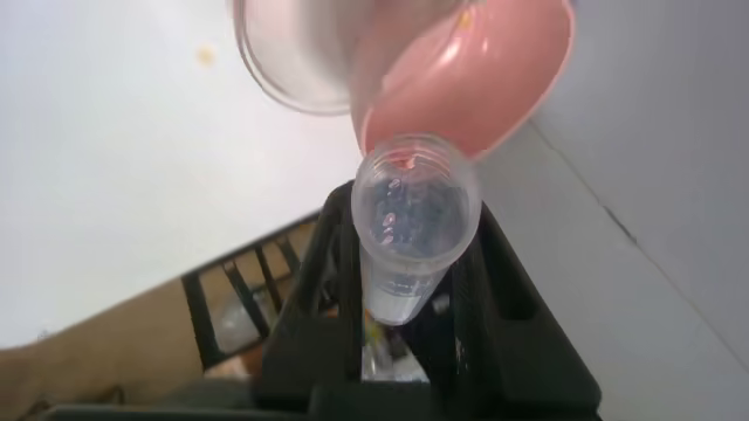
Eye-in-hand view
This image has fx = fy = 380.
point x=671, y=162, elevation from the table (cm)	14.7
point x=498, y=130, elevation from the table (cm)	6.8
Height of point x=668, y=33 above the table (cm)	8.6
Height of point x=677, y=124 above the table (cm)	13.1
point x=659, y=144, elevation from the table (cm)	13.2
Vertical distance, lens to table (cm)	20.4
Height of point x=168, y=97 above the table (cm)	0.0
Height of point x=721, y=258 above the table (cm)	22.4
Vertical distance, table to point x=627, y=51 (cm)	6.7
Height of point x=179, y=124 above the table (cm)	0.0
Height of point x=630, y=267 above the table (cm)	19.8
